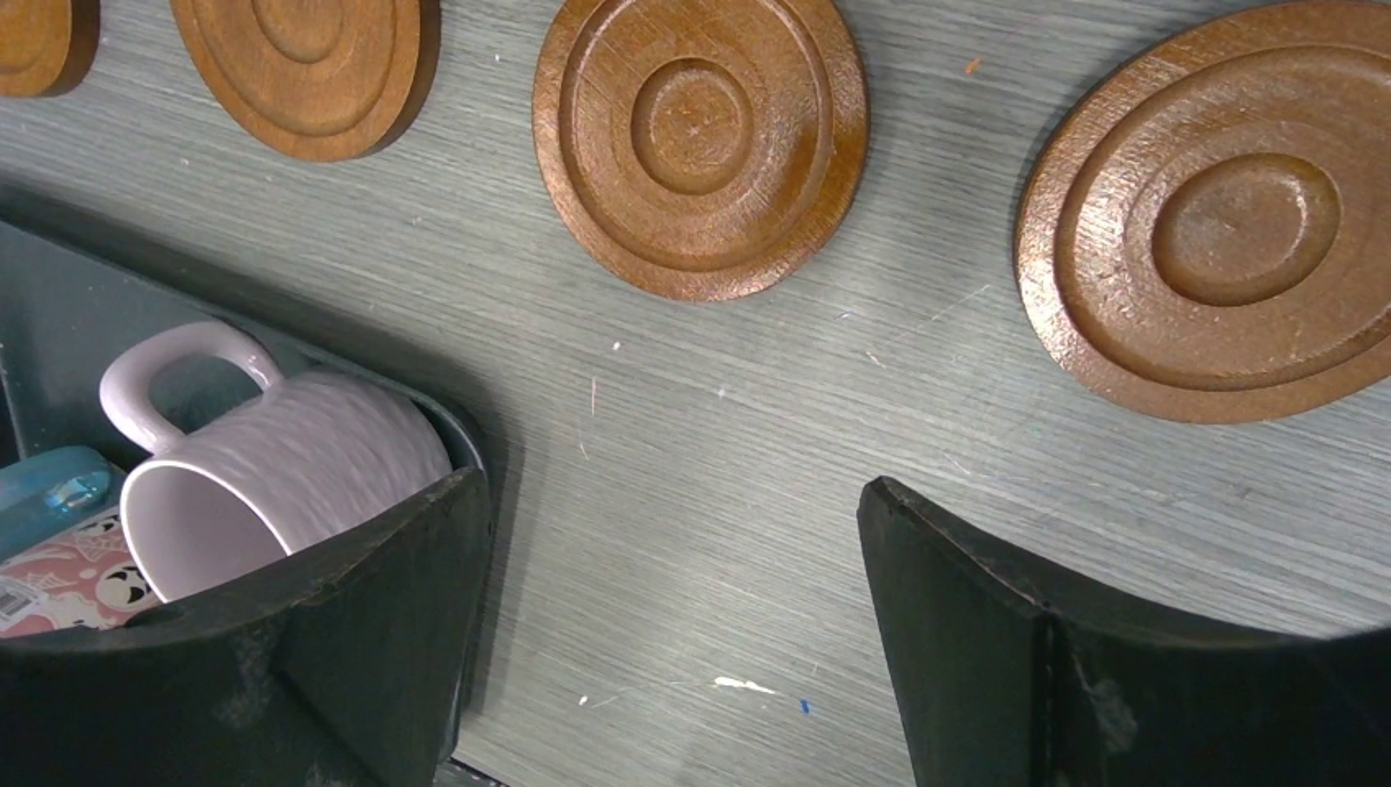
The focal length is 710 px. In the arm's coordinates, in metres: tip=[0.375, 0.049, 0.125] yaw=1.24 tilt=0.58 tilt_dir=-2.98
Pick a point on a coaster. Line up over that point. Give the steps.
Coaster: pixel (702, 113)
Where the gripper would land: (774, 343)
Error right in the picture ≈ -0.024 m
Error up in the picture ≈ 0.075 m
Picture right, in the arm's axes = (cos(yaw), sin(yaw)) = (cos(1.24), sin(1.24)) = (0.325, 0.946)
Picture up, in the arm's axes = (-sin(yaw), cos(yaw)) = (-0.946, 0.325)
Move = error right · picture right + error up · picture up = -0.024 · (0.325, 0.946) + 0.075 · (-0.946, 0.325) = (-0.079, 0.002) m
Goal = tip + move = (0.375, 0.049) + (-0.079, 0.002) = (0.296, 0.051) m
Distance to move = √((-0.079)² + 0.002²) = 0.079 m
Lined up before moving (within 0.02 m)? 0.079 ≥ 0.02, so no
